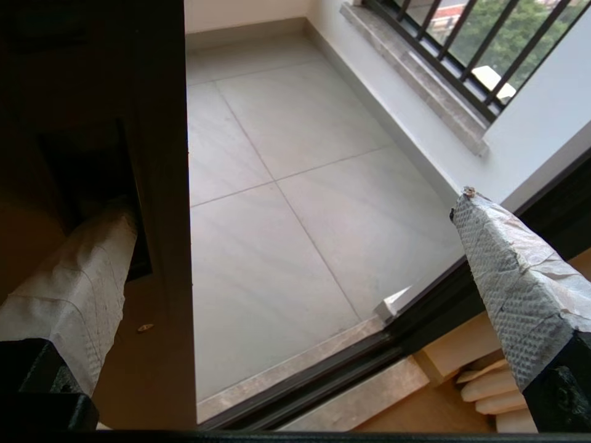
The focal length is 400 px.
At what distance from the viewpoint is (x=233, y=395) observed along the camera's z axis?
1061mm

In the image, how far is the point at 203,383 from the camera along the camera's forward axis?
1066 mm

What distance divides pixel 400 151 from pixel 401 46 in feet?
1.339

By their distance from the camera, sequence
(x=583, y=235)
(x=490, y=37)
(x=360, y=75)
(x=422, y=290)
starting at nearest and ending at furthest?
(x=583, y=235), (x=422, y=290), (x=490, y=37), (x=360, y=75)

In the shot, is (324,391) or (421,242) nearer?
(324,391)

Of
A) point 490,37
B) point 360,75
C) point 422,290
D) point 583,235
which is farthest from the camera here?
point 360,75

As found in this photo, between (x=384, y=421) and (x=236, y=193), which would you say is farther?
(x=236, y=193)

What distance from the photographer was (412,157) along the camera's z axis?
5.496 feet

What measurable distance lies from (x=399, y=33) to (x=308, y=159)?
62.4cm

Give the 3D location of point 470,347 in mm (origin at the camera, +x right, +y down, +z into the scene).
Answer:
(436, 317, 1030)

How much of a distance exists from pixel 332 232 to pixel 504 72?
78.4 centimetres

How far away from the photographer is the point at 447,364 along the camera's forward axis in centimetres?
111.9

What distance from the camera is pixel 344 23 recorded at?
178.0 centimetres

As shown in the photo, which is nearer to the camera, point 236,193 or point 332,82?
point 236,193

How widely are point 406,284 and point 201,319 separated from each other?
0.681 meters

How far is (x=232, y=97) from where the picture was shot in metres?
1.683

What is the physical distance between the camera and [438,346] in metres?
1.122

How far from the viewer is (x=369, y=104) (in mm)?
1792

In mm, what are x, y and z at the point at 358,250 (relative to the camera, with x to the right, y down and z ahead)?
(213, 103, 1401)

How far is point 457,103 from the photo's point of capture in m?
1.478

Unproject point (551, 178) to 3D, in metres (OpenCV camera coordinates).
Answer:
(0.413, -0.070, 0.682)

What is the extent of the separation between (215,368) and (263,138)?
2.937 ft

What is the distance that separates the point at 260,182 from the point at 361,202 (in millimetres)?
384
